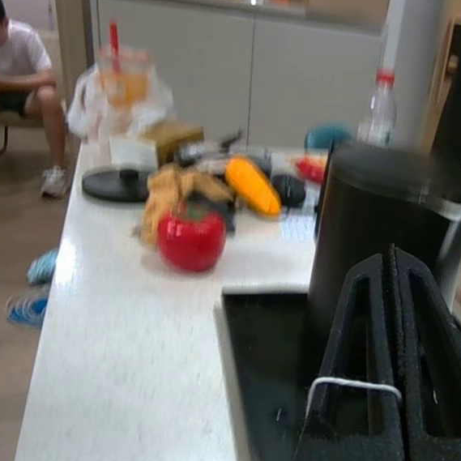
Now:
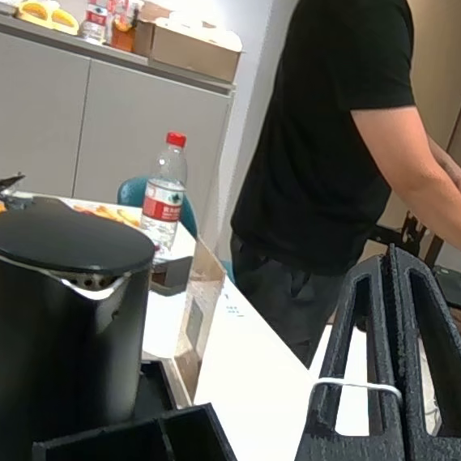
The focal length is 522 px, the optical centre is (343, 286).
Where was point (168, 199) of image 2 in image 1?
[378, 141]
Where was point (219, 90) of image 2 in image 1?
[372, 32]
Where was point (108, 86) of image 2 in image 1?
[271, 43]
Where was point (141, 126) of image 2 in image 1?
[302, 79]
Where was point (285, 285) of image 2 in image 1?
out of view
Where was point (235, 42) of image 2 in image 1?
out of view
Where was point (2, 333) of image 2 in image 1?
[367, 258]
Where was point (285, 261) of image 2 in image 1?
out of view
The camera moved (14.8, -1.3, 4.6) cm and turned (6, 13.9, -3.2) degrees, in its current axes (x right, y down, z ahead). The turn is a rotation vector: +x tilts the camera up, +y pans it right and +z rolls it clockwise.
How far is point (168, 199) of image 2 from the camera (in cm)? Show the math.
In image 1: (378, 141)
Lens distortion: small
Without the rotation = (378, 141) rotated by (-6, -13.9, 3.2) degrees = (257, 196)
Shift in x = 257 - 168 = 89 px
Pixels from centre = 257 - 343 = -86 px
Depth = (focal length * move right - pixels from centre * move ahead) / shift = (522 * 14.8 - (-86) * 4.6) / 89 = (7725.6 - (-395.6)) / 89 = 8121.2 / 89 = 91.2 cm
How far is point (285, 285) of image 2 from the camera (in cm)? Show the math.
In image 1: out of view, so can't triangulate
Depth ≈ 102.5 cm
